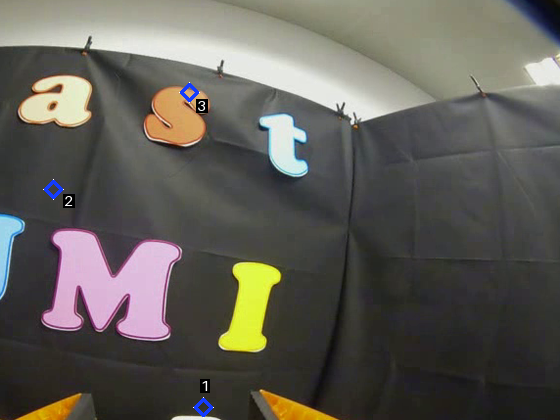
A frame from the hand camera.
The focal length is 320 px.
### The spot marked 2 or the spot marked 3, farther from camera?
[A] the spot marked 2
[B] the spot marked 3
B

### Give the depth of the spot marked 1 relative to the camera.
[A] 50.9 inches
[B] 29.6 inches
B

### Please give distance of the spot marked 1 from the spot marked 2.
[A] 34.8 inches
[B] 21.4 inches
A

